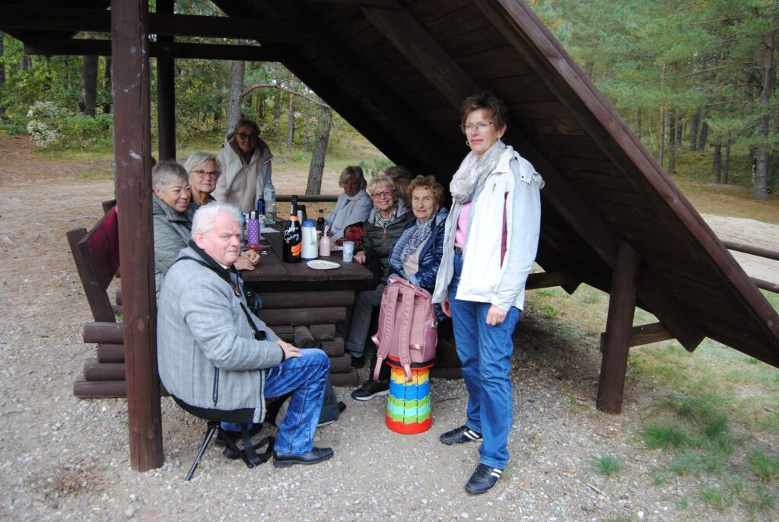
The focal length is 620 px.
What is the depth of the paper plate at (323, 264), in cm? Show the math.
Edge pixels: (306, 264), (340, 265)
Actual size ≈ 24.8 cm
Size in the image = √((340 − 306)² + (265 − 264)²) = 34 px
Distance = focal length × actual size ÷ size in the image = 620 × 24.8 ÷ 34 = 452.2 cm
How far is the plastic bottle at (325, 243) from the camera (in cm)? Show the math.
Edge pixels: (325, 226), (325, 257)
Actual size ≈ 23.4 cm
Size in the image = 257 − 226 = 31 px
Distance = focal length × actual size ÷ size in the image = 620 × 23.4 ÷ 31 = 468.0 cm
